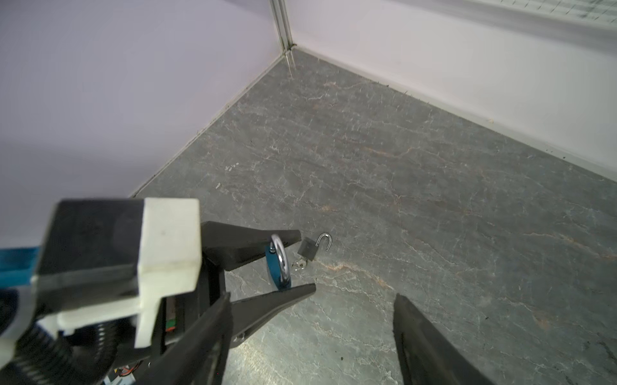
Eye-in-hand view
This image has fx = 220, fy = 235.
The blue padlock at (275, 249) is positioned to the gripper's left.
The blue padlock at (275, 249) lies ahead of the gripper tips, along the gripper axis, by 2.8in.
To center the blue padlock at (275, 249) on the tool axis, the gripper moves 1.1in to the left and 1.3in down.
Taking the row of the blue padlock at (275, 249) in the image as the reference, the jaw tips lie below it.
